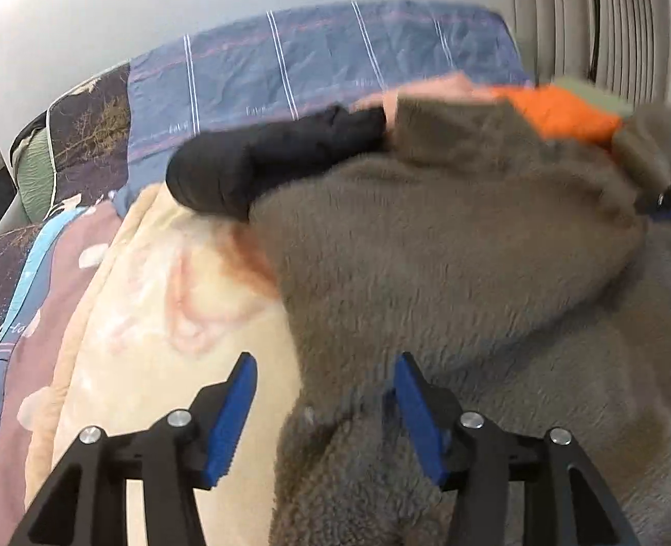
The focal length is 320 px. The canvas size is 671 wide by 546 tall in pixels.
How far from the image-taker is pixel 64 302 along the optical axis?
14.84 inches

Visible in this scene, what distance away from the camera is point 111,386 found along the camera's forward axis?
0.775ft

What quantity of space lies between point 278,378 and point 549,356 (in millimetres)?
182

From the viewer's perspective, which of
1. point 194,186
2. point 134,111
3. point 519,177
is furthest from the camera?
point 134,111

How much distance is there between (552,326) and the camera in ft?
0.537

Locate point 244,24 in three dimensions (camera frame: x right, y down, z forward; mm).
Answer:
(-311, -878, 837)

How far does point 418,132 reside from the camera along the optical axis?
1.072 feet

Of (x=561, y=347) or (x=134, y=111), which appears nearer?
(x=561, y=347)

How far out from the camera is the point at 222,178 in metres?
0.311

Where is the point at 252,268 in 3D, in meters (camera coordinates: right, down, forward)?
(-0.082, -0.005, 0.307)

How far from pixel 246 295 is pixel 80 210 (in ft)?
2.019

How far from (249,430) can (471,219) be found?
0.777 ft

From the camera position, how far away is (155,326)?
0.918 feet

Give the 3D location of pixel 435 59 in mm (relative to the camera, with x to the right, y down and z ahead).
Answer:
(370, -781, 935)

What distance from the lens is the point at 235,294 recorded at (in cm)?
28.5

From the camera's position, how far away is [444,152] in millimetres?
320

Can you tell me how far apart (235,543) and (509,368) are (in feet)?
0.624

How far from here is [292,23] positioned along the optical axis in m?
0.859

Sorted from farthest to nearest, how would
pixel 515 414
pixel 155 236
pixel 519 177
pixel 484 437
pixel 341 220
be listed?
pixel 155 236 > pixel 519 177 > pixel 341 220 > pixel 515 414 > pixel 484 437

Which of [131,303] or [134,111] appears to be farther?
[134,111]

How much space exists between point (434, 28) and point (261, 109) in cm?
75.0

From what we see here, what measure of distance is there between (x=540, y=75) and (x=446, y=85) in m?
1.352
